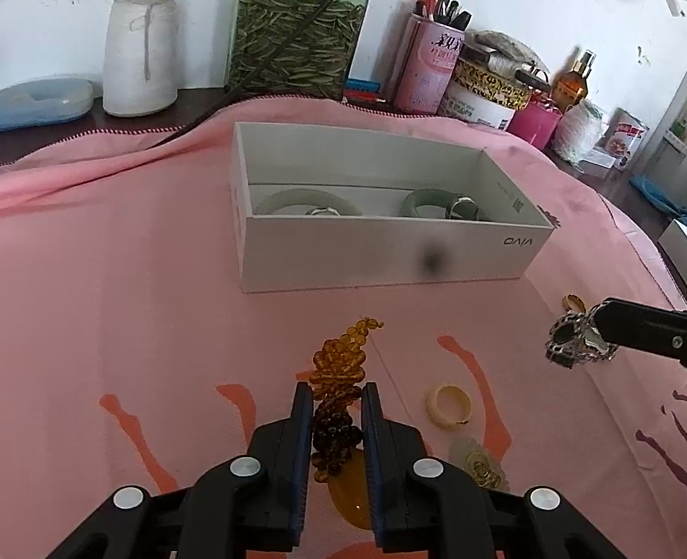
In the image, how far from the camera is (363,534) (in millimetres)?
117

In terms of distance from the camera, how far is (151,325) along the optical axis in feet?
0.510

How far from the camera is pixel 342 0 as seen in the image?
264 mm

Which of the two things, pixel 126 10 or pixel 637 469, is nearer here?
pixel 637 469

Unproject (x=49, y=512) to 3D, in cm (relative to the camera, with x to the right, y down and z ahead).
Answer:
(-10.7, 8.3, 8.8)

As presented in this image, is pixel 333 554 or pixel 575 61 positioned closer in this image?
pixel 333 554

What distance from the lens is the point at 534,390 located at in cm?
18.2

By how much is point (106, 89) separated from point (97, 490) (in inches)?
12.78

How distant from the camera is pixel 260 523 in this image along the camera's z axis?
63 mm

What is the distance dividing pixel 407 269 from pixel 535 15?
0.477 metres

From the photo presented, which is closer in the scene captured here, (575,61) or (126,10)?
(126,10)

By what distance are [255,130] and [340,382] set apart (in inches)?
6.30

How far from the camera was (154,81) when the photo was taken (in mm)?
274

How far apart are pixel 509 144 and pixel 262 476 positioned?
1.421 feet

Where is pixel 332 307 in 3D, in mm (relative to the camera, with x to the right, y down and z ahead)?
(-5, 14, 189)

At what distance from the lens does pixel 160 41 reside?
0.836 feet

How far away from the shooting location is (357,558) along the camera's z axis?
0.361 ft

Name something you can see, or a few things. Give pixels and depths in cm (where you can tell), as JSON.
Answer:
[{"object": "amber bead strand", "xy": [339, 367]}, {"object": "dark stone", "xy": [578, 340], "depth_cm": 13.8}]
